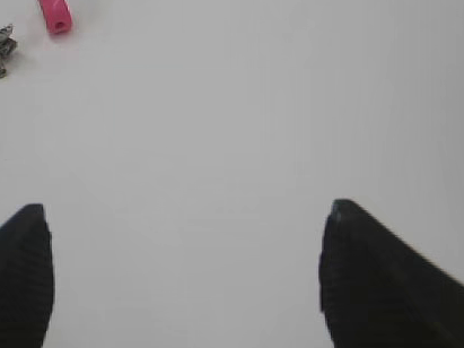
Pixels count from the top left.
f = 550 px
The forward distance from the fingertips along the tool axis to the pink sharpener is 31.9cm.
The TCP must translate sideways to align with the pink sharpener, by 9.5cm left.
